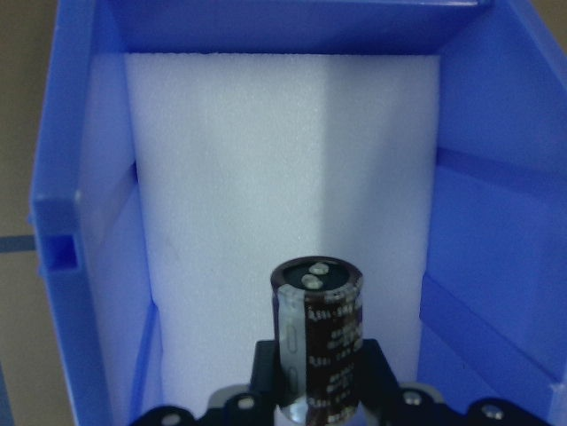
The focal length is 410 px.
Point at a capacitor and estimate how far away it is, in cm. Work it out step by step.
Pixel: (317, 302)
Opposite edges: (276, 341), (361, 341)
Size in pixels = 361 - 276 = 85 px
Real size ≈ 2.8 cm
Depth = focal length × real size / size in pixels = 410 × 2.8 / 85 = 13.5 cm
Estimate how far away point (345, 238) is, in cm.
26.0
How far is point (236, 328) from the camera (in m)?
0.259
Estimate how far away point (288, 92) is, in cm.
23.1
